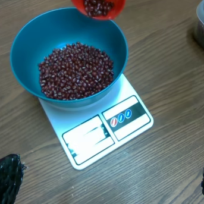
Q1. What is the lateral distance, with direction, from the gripper tips to the scale near (103, 129)? Roughly is fine.
A1. Left: 2 centimeters

Q2. What planar nudge makes the fingers point straight at the bowl near (23, 49)? Roughly is fine.
A2. Left: 14 centimeters, up: 1 centimeter

